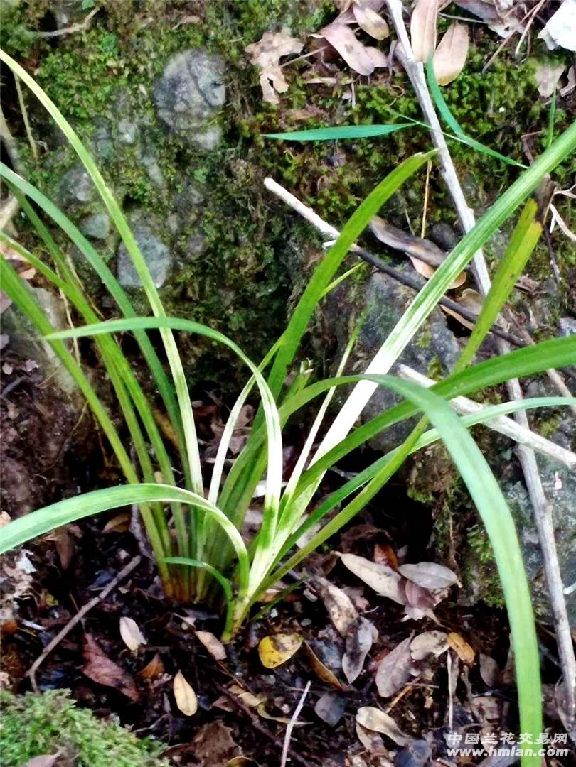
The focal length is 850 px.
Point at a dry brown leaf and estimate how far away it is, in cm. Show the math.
Pixel: (271, 61)
Edges: (269, 102), (276, 32)
Size in the image = √((276 - 269)² + (102 - 32)²) = 70 px
Real size ≈ 5.4 cm
Depth = focal length × real size / size in the image = 850 × 5.4 / 70 = 65.6 cm
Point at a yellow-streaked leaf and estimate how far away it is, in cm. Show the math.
Pixel: (451, 54)
Edges: (441, 84), (461, 24)
Size in the image = √((461 - 441)² + (84 - 24)²) = 63 px
Real size ≈ 4.9 cm
Depth = focal length × real size / size in the image = 850 × 4.9 / 63 = 66.1 cm
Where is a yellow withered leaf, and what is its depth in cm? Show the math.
Pixel: (278, 649)
Edges: (260, 659), (301, 636)
Size in the image = √((301 - 260)² + (659 - 636)²) = 47 px
Real size ≈ 3.4 cm
Depth = focal length × real size / size in the image = 850 × 3.4 / 47 = 61.5 cm
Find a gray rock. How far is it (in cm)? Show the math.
Pixel: (377, 332)
Edges: (384, 274), (402, 439)
Size in the image = √((402 - 384)² + (439 - 274)²) = 166 px
Real size ≈ 12.7 cm
Depth = focal length × real size / size in the image = 850 × 12.7 / 166 = 65.0 cm
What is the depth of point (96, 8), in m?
0.644
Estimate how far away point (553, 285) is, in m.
0.665
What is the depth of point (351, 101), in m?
0.658
